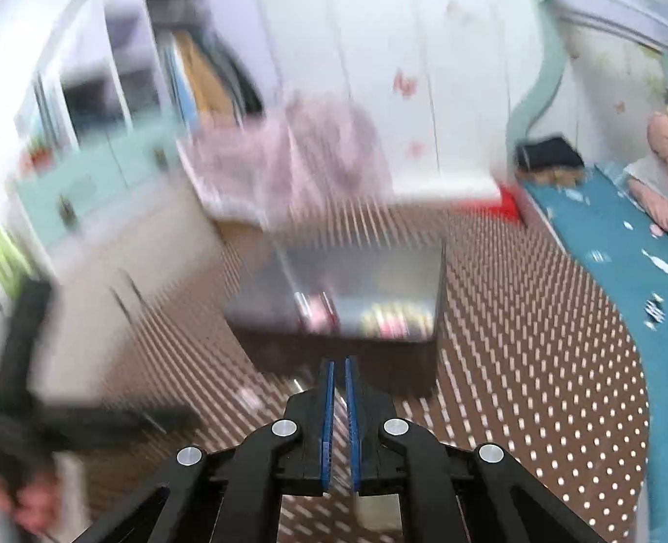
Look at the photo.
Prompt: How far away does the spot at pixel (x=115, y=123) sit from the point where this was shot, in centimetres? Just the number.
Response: 76.5

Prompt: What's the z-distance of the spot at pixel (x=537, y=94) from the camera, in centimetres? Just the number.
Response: 104.1

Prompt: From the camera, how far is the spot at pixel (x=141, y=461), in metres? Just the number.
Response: 0.180

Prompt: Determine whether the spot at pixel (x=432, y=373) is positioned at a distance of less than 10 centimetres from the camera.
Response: No

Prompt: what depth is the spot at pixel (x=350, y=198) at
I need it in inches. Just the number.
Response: 46.2

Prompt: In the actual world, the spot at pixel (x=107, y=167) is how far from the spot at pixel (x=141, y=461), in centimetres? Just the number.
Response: 98.2

